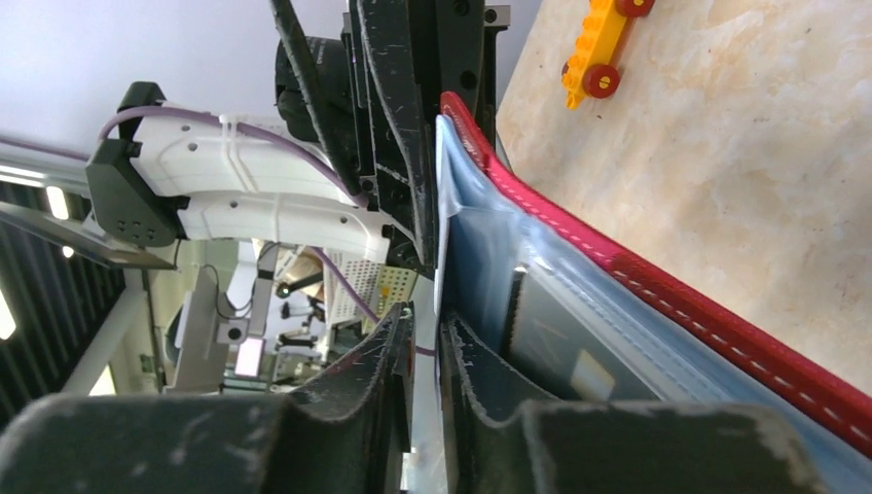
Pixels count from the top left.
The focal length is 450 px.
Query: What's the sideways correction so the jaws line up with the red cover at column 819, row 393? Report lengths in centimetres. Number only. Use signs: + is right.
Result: 5.5
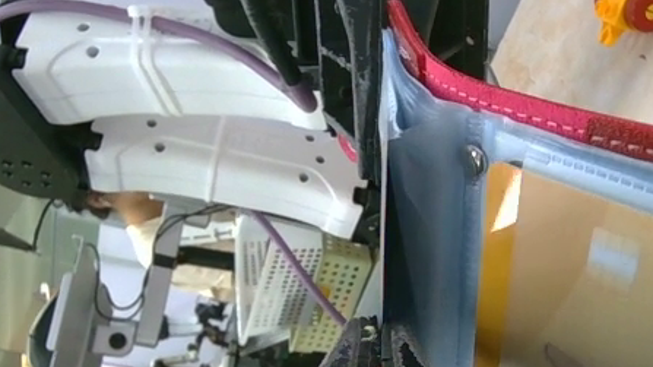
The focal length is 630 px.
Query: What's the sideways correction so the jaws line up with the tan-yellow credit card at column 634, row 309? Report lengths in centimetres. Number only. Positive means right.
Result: 5.0
